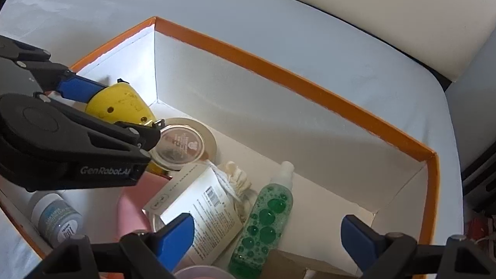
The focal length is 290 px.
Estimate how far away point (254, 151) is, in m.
0.31
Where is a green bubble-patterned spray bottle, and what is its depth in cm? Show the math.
Position in the image: (268, 219)
Edges: (249, 214), (283, 228)
Size in the image = √((283 − 249)² + (228 − 214)²) = 37 px
Physical size ≈ 2.8 cm
Distance from the camera = focal length × physical size ÷ size in the image = 290 × 2.8 ÷ 37 = 21.9 cm
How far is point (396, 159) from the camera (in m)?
0.23
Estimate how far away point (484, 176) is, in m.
0.77
